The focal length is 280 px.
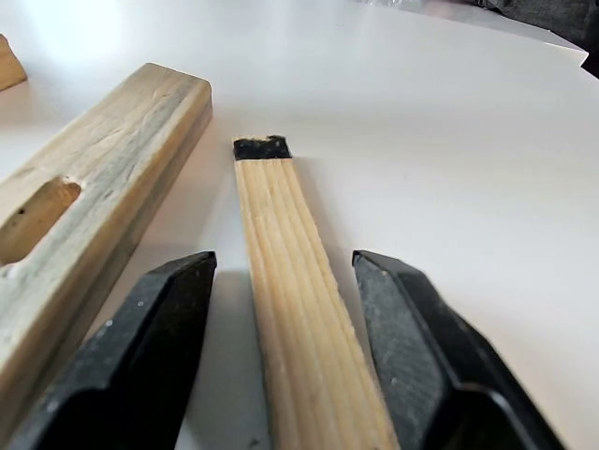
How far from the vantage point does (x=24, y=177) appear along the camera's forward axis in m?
0.09

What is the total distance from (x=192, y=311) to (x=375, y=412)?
0.176 feet

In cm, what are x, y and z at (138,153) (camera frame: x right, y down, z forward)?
(-5.8, -3.2, 10.5)

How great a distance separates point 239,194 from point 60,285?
66mm

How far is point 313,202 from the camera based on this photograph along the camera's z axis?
0.421 feet

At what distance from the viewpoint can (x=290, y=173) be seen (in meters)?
0.12

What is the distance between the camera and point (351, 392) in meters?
0.07

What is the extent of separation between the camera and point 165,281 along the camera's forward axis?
70 mm

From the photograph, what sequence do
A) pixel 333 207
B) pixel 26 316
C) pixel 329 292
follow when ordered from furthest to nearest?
1. pixel 333 207
2. pixel 329 292
3. pixel 26 316

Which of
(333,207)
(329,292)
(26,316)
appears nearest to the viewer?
(26,316)

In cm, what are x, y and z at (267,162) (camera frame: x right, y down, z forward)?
(-1.2, -3.6, 12.9)

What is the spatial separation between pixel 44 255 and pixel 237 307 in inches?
2.10

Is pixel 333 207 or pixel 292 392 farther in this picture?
pixel 333 207

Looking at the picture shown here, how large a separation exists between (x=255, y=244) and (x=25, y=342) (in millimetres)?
62

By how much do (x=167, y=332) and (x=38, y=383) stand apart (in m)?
0.03

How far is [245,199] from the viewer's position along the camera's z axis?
0.11 m

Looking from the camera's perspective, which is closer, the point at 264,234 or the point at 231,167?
the point at 264,234

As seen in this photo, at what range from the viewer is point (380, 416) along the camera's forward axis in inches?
2.65

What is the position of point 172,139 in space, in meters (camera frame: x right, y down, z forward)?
(-0.050, -0.041, 0.116)

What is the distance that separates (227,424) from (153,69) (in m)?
0.17

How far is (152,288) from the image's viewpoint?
0.223ft

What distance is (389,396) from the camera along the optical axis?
71 mm

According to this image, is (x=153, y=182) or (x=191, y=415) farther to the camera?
(x=153, y=182)
